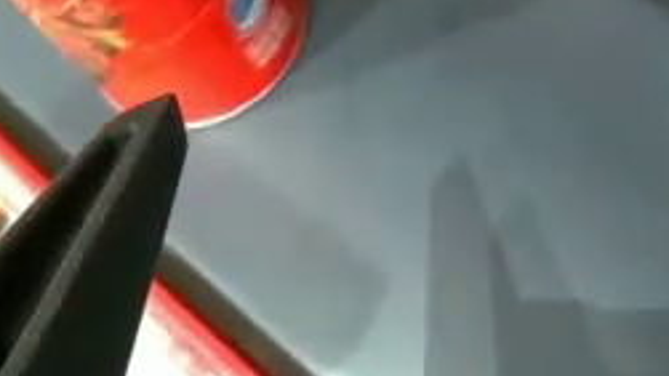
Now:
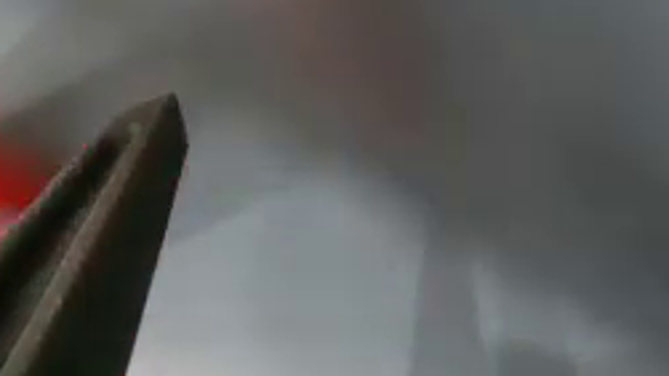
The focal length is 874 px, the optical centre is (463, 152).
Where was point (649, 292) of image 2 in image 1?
out of view
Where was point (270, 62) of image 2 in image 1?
out of view
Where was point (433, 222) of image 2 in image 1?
out of view
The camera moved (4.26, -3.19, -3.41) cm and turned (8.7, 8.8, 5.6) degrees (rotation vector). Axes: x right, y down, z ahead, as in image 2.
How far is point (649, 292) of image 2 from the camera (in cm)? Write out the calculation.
Match in image 1: out of view, so can't triangulate
Depth ≈ 29.4 cm
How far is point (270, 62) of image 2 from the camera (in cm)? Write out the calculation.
Match in image 1: out of view, so can't triangulate
Depth ≈ 33.9 cm
